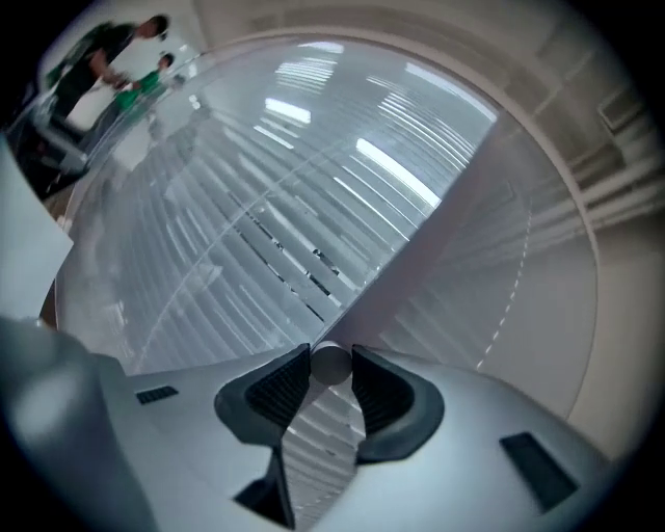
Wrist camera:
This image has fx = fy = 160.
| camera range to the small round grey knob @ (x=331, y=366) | 0.099 meters |
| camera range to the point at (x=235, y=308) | 0.143 meters |
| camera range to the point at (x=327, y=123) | 0.191 meters |
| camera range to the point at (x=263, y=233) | 0.160 meters |
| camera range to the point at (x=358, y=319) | 0.115 meters |
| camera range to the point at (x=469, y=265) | 0.153 meters |
